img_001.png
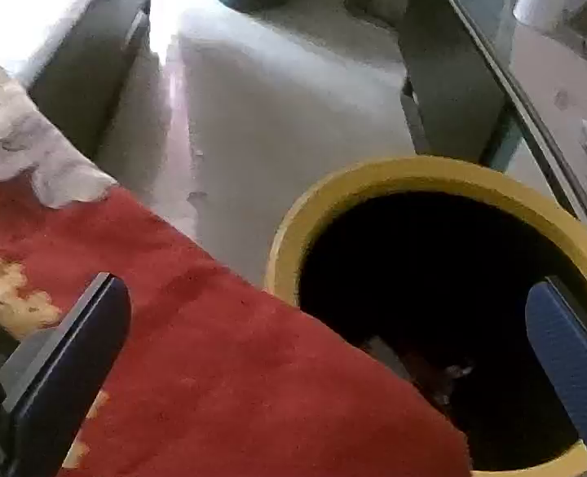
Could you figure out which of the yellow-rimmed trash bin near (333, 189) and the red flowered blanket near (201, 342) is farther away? My answer is the yellow-rimmed trash bin.
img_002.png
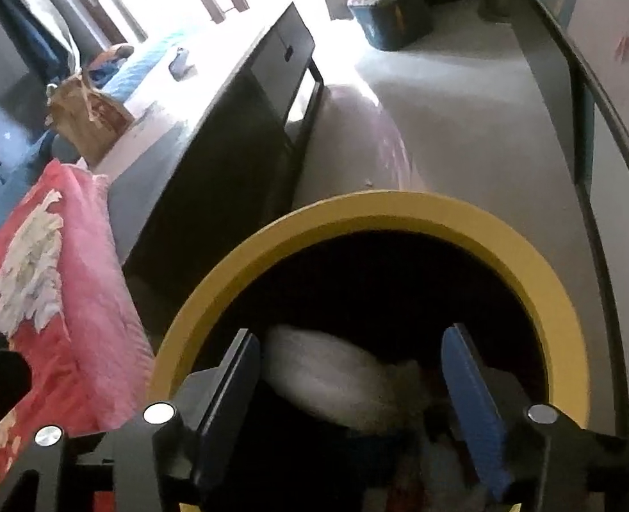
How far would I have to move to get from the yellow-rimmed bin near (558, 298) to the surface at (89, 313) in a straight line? They're about 344 millimeters apart.
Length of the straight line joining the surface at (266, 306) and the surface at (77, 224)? 322 millimeters
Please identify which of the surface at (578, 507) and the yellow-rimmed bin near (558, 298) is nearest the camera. The surface at (578, 507), it seems.
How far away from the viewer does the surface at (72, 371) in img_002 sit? Estimated at 225 millimeters.
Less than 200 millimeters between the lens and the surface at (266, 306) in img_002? no
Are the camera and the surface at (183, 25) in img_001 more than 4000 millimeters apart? no
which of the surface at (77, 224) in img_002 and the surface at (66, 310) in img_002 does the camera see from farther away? The farther one is the surface at (77, 224) in img_002.
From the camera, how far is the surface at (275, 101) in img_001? Roughly 1323 millimeters from the viewpoint.
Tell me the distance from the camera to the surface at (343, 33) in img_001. Looks like 1637 millimeters.
